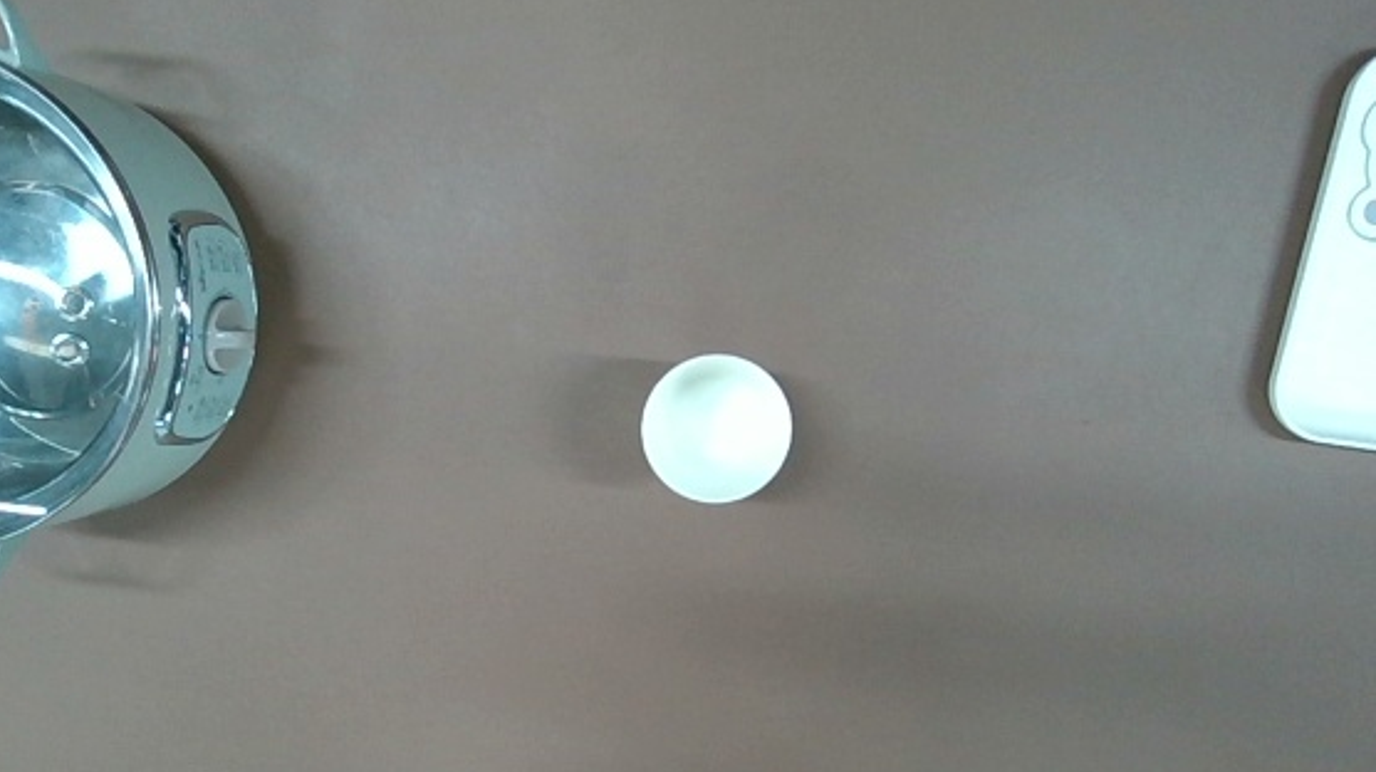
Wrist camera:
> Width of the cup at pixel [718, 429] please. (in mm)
About 79 mm.
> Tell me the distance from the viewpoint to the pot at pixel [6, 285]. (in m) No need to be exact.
About 0.51 m.
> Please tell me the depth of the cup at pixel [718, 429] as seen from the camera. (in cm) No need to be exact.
About 50 cm.
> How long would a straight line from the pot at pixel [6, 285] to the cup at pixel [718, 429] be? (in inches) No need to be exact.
About 15 in.
